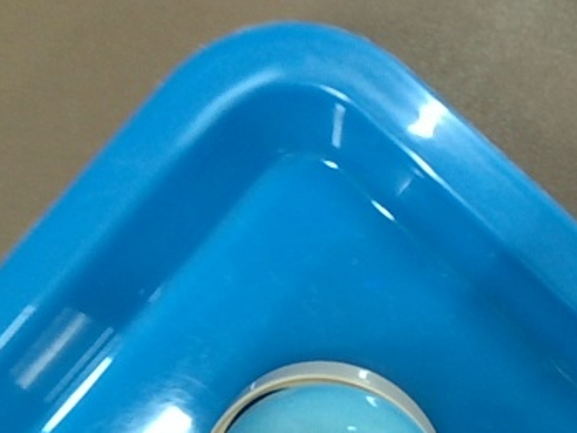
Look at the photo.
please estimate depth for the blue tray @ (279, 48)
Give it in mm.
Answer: 142 mm.
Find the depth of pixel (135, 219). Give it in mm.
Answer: 147 mm.
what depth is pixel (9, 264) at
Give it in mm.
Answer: 145 mm.
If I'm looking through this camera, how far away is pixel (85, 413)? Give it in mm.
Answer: 176 mm.
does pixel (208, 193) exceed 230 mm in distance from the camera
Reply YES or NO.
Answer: NO.
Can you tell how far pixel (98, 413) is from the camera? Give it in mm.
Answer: 175 mm.
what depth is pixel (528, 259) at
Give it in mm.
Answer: 132 mm.
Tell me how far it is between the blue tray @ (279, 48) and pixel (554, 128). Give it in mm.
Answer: 76 mm.
